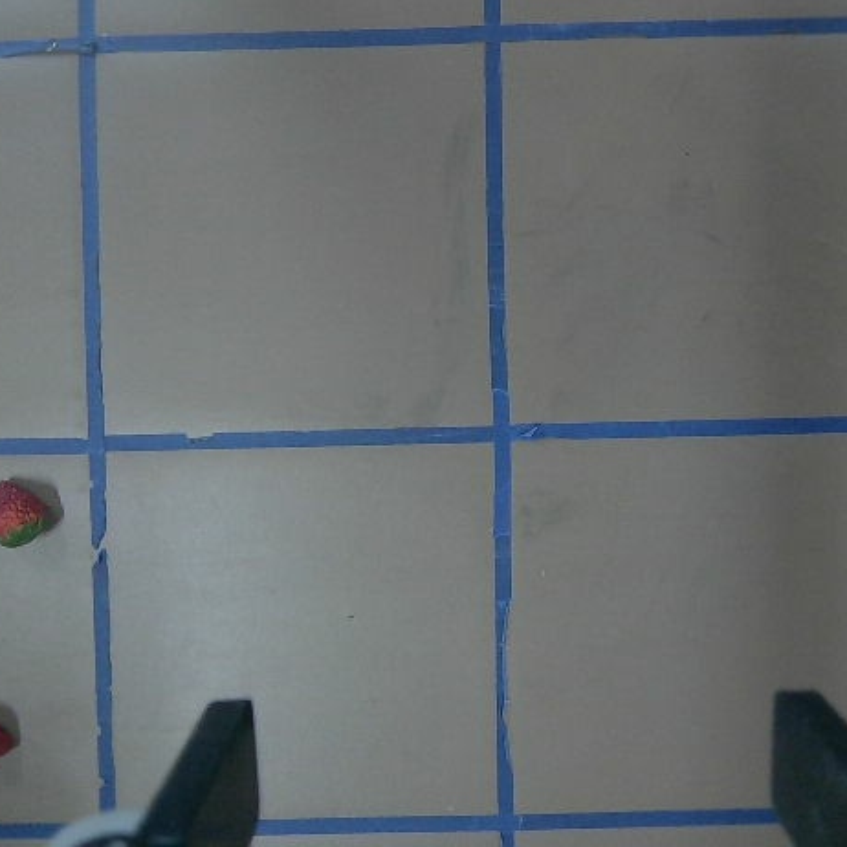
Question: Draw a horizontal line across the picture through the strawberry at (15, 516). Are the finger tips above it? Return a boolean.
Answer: false

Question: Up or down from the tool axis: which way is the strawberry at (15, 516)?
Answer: down

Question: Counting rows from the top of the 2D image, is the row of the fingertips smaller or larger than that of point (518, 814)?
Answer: smaller

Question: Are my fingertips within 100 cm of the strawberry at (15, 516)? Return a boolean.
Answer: true

